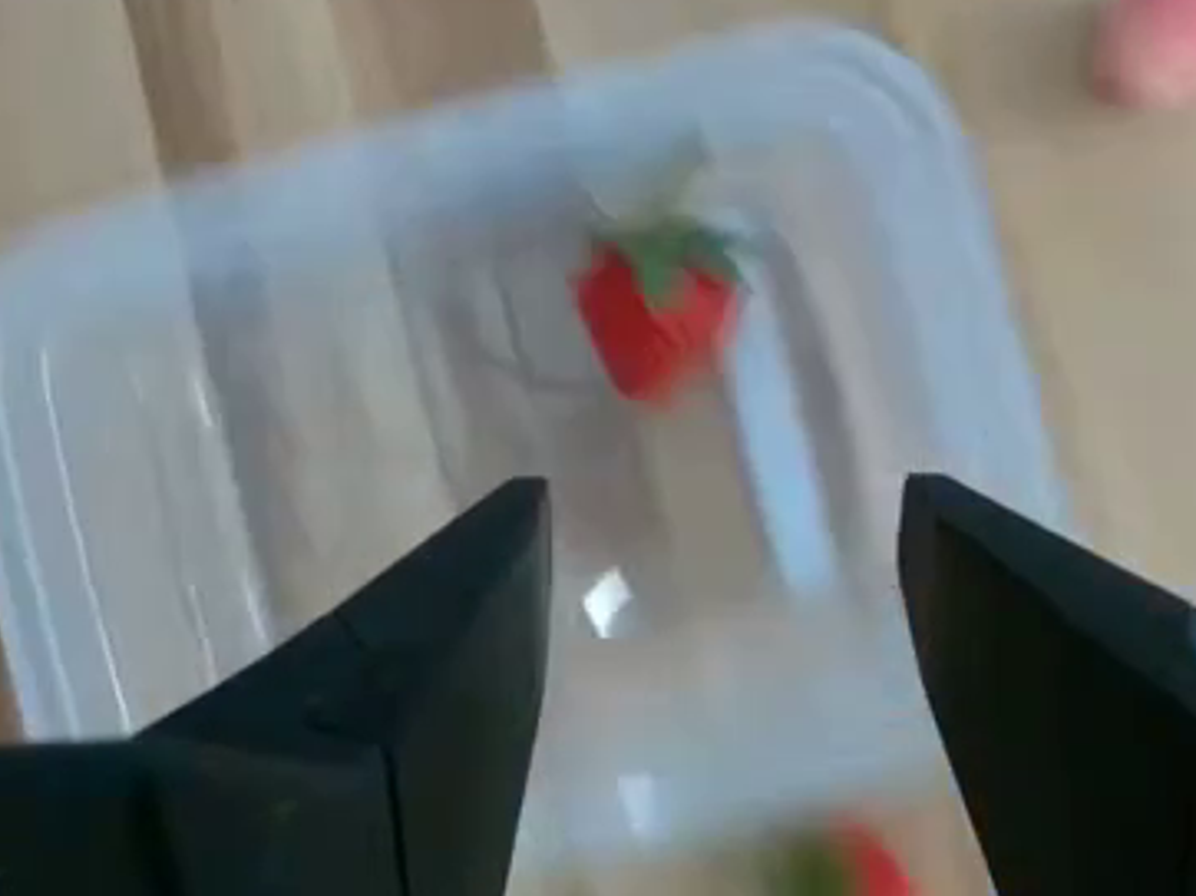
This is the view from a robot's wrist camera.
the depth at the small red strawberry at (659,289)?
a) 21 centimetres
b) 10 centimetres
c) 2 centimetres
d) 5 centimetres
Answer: a) 21 centimetres
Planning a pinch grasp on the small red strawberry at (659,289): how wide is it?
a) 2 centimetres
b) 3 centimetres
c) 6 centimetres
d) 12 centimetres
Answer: b) 3 centimetres
